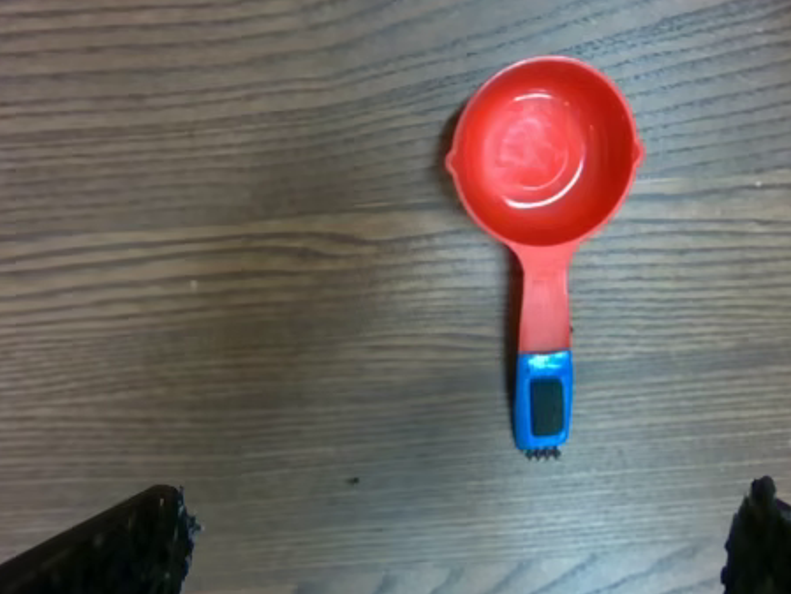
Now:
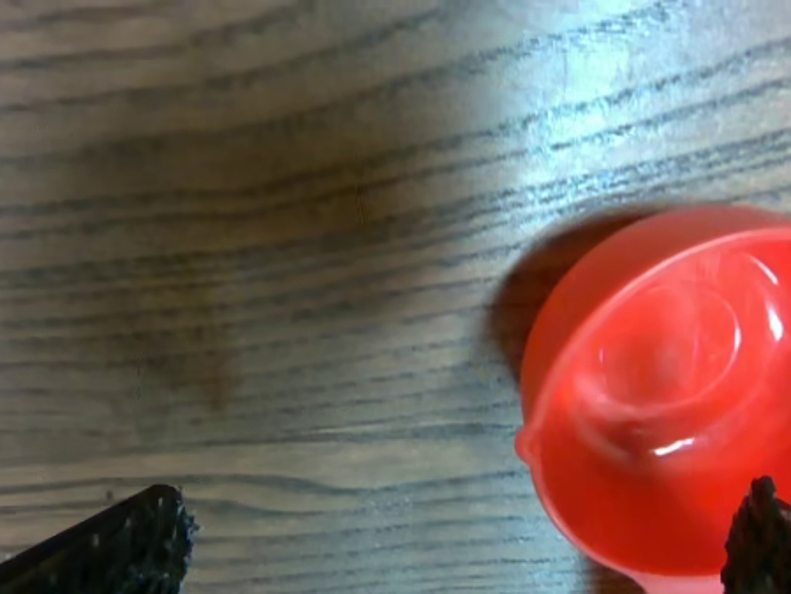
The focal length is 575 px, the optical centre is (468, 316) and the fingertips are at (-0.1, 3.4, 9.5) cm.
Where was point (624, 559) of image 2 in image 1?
[507, 236]
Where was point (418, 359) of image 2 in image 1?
[406, 164]
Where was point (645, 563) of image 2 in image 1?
[520, 240]
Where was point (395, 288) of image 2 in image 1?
[391, 126]
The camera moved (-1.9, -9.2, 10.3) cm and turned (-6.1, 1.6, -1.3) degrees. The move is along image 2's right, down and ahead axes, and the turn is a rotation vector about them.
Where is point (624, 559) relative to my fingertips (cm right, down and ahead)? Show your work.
Same point in image 1: (507, 236)
Lens distortion: small
Without the rotation = (507, 236) rotated by (6.1, -1.6, 1.3) degrees = (494, 173)
Parallax in y = 173 - 559 = -386 px
Pixels from centre = 173 - 316 = -143 px
Depth = (focal length * move down - pixels from centre * move ahead) / parallax = (575 * (-9.2) - (-143) * 10.3) / (-386) = (-5290 - (-1472.9)) / (-386) = -3817.1 / (-386) = 9.9 cm
Right of the camera = (x - centre x) * depth / focal length = (624 - 468) * 9.9 / 575 = 2.7 cm
Down from the camera = (y - centre y) * depth / focal length = (559 - 316) * 9.9 / 575 = 4.2 cm
Offset = (right, down, depth) - fingertips = (2.7, 4.2, 9.9) - (-0.1, 3.4, 9.5) = (2.8, 0.8, 0.4) cm
Is that point where the fingertips would close? maybe
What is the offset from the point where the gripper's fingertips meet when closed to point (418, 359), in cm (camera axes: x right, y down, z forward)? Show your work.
Same point in image 1: (406, 164)
Lens distortion: small
Without the rotation = (406, 164) rotated by (6.1, -1.6, 1.3) degrees = (392, 94)
Parallax in y = 94 - 359 = -265 px
Pixels from centre = 94 - 316 = -222 px
Depth = (focal length * move down - pixels from centre * move ahead) / parallax = (575 * (-9.2) - (-222) * 10.3) / (-265) = (-5290 - (-2286.6)) / (-265) = -3003.4 / (-265) = 11.3 cm
Right of the camera = (x - centre x) * depth / focal length = (418 - 468) * 11.3 / 575 = -1.0 cm
Down from the camera = (y - centre y) * depth / focal length = (359 - 316) * 11.3 / 575 = 0.8 cm
Offset = (right, down, depth) - fingertips = (-1.0, 0.8, 11.3) - (-0.1, 3.4, 9.5) = (-0.9, -2.6, 1.8) cm
Is that point where the fingertips would close? no
